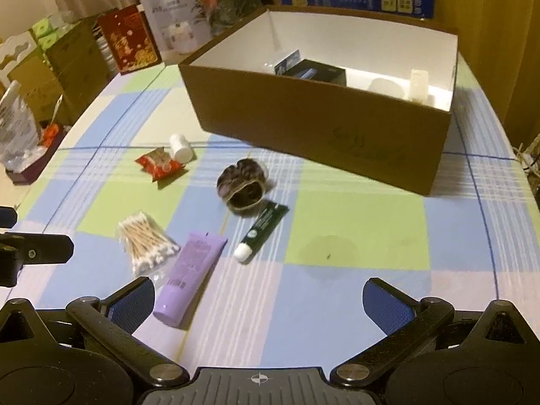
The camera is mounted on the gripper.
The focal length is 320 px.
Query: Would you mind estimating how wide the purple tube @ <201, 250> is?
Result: 3.3cm.
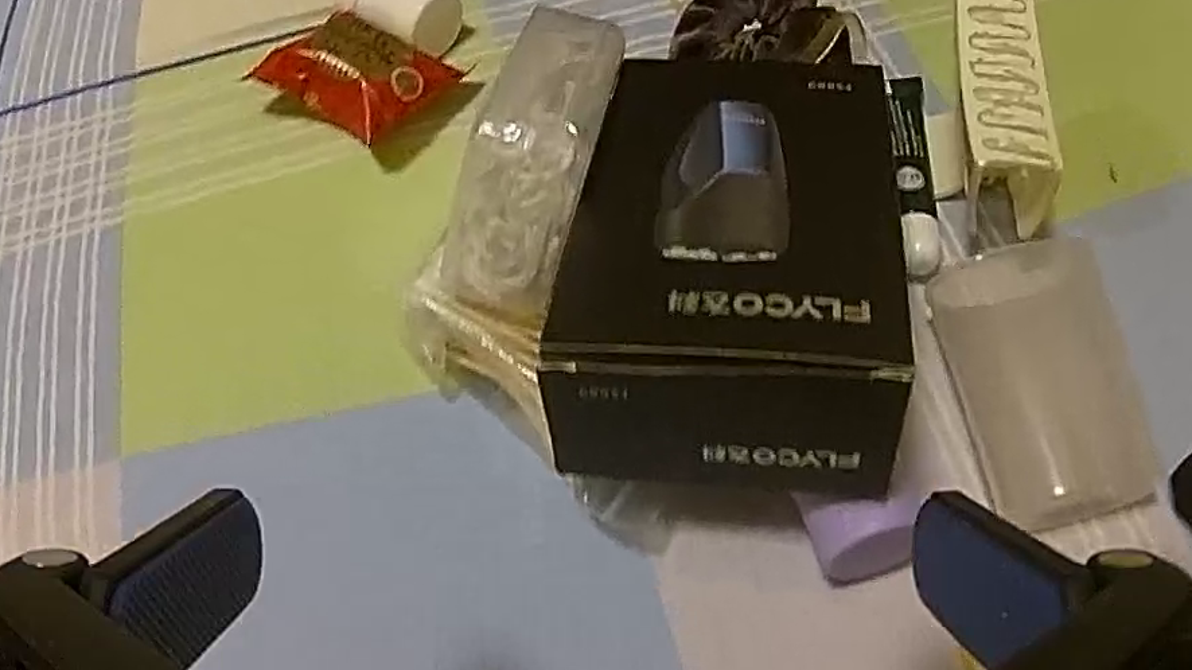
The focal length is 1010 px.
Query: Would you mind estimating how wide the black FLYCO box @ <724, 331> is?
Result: 7.7cm.
